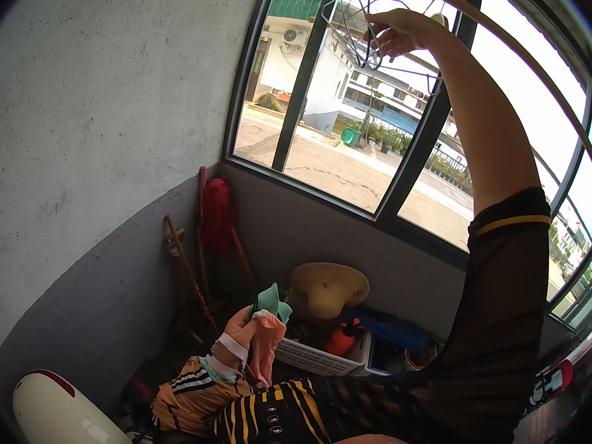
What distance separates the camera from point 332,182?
3.62 meters

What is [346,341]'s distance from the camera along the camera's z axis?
3.614 feet

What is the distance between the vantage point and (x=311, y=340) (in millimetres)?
1313

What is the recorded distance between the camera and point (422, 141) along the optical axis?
2.251 feet

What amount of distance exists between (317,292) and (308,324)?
0.36 meters

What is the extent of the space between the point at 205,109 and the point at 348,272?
925mm

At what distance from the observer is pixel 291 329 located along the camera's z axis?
1.24 metres

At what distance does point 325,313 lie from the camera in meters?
1.01

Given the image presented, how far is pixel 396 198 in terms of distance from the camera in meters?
0.84

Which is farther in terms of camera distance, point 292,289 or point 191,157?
point 292,289

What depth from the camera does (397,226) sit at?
87.3 cm

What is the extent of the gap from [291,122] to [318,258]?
753mm

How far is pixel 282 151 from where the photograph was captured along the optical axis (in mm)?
942

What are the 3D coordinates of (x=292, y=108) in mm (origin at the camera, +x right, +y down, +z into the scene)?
(-11, -459, 837)

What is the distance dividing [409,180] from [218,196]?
0.78 metres

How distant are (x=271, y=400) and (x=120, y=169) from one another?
0.72 meters

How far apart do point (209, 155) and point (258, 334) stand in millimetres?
772

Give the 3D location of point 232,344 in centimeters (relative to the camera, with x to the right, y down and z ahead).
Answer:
(-9.5, 18.7, 30.0)

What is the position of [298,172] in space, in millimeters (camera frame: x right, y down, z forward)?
(44, -807, 3642)

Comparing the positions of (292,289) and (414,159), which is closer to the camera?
(414,159)
